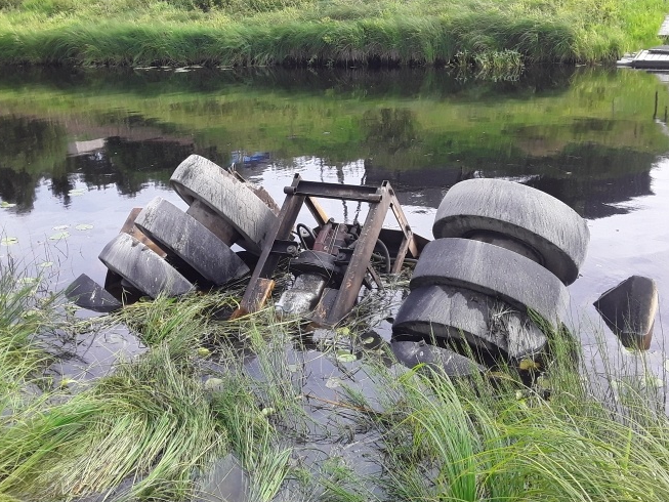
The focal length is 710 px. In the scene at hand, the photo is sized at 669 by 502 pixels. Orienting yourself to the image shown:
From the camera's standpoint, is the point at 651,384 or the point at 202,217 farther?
the point at 202,217

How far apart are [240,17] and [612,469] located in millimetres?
21771

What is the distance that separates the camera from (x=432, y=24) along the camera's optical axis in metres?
18.2

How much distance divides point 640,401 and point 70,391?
2.90m

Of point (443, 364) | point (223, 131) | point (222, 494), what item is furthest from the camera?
point (223, 131)

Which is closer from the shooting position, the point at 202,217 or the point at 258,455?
the point at 258,455

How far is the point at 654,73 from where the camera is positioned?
16571mm

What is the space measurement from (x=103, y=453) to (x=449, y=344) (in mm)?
2007

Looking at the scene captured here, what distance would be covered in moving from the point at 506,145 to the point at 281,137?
356 centimetres

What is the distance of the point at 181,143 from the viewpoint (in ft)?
37.3

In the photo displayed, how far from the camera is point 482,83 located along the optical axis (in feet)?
53.4

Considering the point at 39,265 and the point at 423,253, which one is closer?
the point at 423,253

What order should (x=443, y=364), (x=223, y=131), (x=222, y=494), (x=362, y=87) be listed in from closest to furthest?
(x=222, y=494) → (x=443, y=364) → (x=223, y=131) → (x=362, y=87)

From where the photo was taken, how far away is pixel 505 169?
9.14 m

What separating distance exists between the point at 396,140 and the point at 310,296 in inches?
257

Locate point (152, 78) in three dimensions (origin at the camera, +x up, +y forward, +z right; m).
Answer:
(4.58, 18.84, -4.84)

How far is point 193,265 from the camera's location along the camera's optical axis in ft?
17.2

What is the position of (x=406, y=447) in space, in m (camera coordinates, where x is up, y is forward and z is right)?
(-0.92, 3.35, 0.34)

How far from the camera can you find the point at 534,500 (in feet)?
7.06

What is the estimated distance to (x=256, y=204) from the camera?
5.54m

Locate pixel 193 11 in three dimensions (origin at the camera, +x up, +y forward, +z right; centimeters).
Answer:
(773, 2305, -458)

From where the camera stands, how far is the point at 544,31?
58.1 feet

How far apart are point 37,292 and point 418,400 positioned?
342 cm
